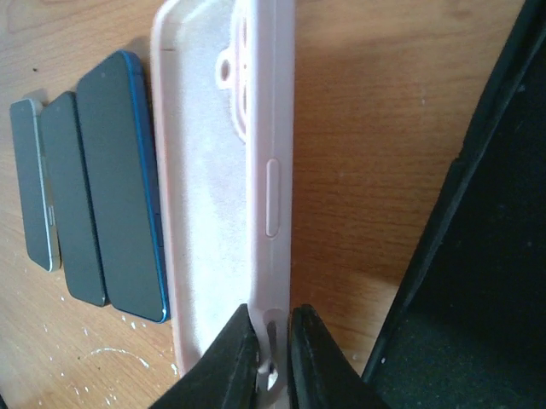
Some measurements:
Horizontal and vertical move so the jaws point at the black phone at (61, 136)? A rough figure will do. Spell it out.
left fifteen centimetres, then up one centimetre
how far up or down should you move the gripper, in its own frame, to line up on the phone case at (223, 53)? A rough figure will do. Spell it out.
up seven centimetres
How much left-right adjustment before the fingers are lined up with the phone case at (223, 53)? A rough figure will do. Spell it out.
left two centimetres
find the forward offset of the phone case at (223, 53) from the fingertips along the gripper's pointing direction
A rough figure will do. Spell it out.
six centimetres
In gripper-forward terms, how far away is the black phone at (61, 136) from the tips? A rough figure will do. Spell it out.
fifteen centimetres
